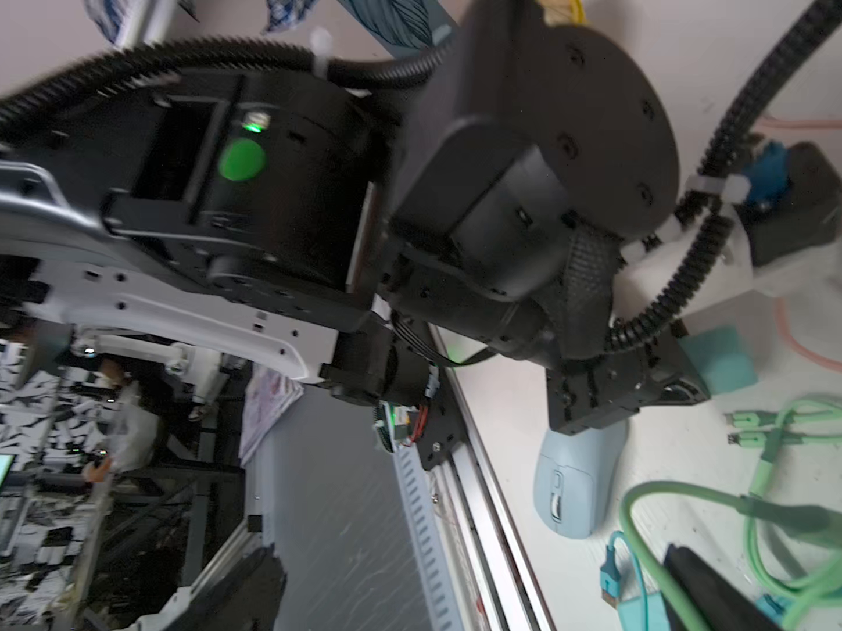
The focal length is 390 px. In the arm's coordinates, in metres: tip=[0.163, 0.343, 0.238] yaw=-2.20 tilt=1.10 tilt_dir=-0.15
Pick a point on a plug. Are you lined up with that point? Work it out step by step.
Plug: at (608, 572)
Going straight down, the gripper lands at: (714, 558)
Error right in the picture ≈ -0.062 m
Error up in the picture ≈ -0.010 m
Picture right, in the arm's axes = (cos(yaw), sin(yaw)) = (cos(-2.20), sin(-2.20)) = (-0.589, -0.808)
Picture up, in the arm's axes = (-sin(yaw), cos(yaw)) = (0.808, -0.589)
Move = error right × picture right + error up × picture up = -0.062 × (-0.589, -0.808) + (-0.010) × (0.808, -0.589) = (0.028, 0.056) m
Target = tip + move = (0.163, 0.343) + (0.028, 0.056) = (0.191, 0.399) m
Distance to move = √(0.028² + 0.056²) = 0.063 m
Lined up (within 0.02 m)? 0.063 ≥ 0.02, so no
